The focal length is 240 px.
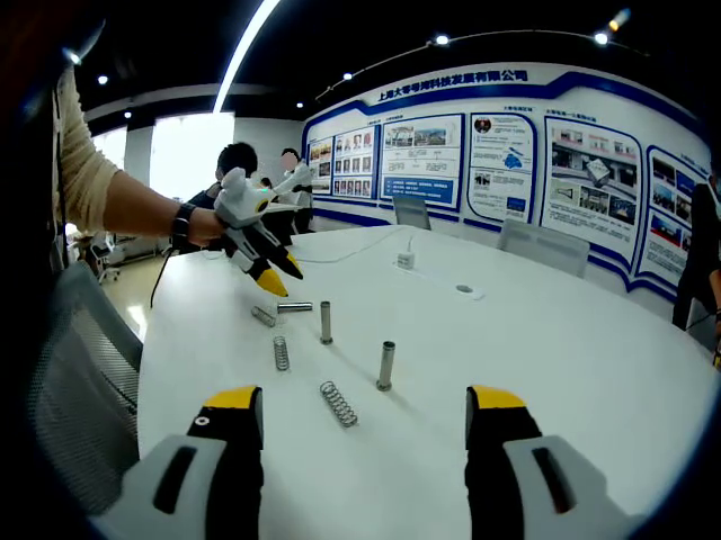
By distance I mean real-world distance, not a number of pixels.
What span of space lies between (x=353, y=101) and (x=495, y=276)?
366.7 cm

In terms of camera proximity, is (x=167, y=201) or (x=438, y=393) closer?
(x=438, y=393)

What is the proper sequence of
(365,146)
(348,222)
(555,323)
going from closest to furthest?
(555,323), (365,146), (348,222)

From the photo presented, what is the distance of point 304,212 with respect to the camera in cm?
232.2

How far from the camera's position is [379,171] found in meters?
2.905

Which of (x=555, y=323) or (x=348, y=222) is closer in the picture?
(x=555, y=323)

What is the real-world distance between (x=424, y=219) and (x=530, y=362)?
2.091m

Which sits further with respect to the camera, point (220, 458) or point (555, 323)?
point (555, 323)

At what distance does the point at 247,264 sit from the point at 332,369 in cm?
18.2

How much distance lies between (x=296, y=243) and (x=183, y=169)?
13.814 feet

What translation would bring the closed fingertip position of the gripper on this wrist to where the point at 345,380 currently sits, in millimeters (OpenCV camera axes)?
(-25, 49, 114)

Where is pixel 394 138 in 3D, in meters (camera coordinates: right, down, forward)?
(0.372, -1.735, 2.571)

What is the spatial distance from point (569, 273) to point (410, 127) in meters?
2.424

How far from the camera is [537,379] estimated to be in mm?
224

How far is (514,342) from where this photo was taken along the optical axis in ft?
0.997

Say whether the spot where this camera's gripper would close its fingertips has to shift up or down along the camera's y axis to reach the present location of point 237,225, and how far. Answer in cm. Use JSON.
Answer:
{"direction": "up", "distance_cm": 13.8}

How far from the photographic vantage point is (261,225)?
1.192 feet

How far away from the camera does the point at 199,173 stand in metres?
3.274

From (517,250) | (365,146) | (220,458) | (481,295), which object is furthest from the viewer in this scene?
(365,146)

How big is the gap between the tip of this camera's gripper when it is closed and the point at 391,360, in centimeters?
9.4

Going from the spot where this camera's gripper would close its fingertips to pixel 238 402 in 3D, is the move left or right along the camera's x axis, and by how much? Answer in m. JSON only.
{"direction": "left", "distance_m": 0.083}

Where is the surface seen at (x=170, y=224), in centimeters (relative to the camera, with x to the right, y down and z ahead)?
(-29.8, -8.3, 26.7)

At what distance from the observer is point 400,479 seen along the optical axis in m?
0.132

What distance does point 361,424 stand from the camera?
0.186 metres

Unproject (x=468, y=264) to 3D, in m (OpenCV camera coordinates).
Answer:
(0.311, -0.041, 0.670)

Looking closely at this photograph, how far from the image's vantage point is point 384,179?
287.6 centimetres

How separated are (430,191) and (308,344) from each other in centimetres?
246.5
